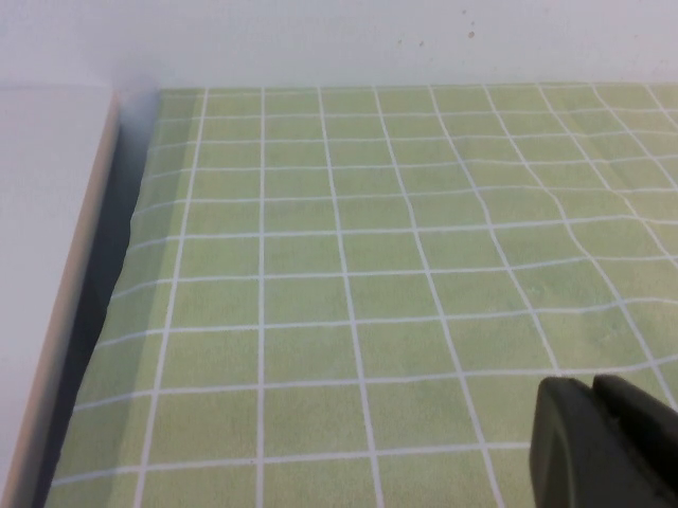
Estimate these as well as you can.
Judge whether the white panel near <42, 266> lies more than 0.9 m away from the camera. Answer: No
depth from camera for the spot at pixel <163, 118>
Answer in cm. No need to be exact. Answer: Maybe 54 cm.
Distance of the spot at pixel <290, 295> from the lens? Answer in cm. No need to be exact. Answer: Somewhere near 37 cm.
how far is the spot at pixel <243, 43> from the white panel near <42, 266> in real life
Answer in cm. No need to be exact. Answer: Approximately 27 cm.
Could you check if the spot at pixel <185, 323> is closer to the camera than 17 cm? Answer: No
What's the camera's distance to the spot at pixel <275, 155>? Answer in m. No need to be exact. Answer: Roughly 0.49 m from the viewpoint.
